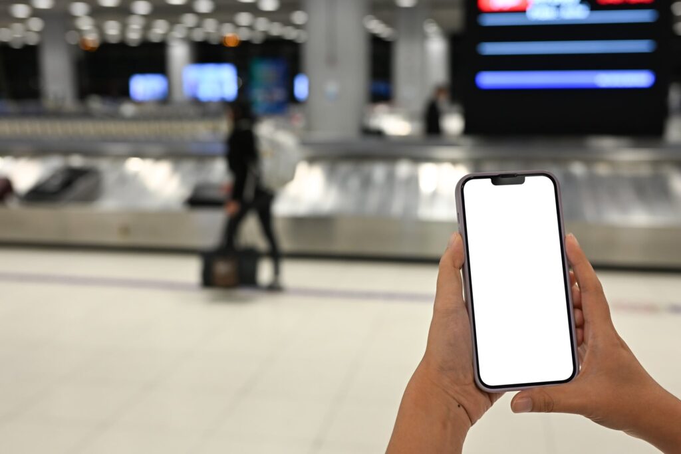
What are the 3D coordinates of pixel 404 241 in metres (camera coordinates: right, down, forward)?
(0.74, 0.17, 7.66)

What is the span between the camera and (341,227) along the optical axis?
7.80 meters

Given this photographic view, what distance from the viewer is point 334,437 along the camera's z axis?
3420 mm

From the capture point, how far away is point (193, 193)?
8359 millimetres

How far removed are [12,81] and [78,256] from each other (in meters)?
43.2

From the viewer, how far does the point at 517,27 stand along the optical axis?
8.76 metres

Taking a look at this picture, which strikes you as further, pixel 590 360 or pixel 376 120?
pixel 376 120

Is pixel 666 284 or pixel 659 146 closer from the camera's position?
pixel 666 284

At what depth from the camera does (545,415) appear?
373 centimetres

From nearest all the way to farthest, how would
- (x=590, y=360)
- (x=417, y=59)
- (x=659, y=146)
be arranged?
(x=590, y=360) < (x=659, y=146) < (x=417, y=59)

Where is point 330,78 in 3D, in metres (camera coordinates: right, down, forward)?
(-0.17, -2.46, 11.02)

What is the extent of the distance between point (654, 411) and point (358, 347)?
3.71 m

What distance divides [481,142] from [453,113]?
90.3ft

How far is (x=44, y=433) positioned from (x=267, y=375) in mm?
1348

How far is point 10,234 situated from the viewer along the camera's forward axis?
28.1 feet

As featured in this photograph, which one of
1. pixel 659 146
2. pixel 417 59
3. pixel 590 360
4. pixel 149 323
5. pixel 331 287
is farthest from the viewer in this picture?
pixel 417 59

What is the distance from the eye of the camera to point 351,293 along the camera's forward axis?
6402 mm

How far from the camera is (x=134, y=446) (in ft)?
10.9

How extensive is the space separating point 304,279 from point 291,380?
9.25 ft

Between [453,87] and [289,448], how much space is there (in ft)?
137

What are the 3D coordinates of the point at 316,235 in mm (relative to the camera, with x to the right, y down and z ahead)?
(-286, 102, 7859)

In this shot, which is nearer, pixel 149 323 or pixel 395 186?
pixel 149 323

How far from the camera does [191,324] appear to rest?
541 cm
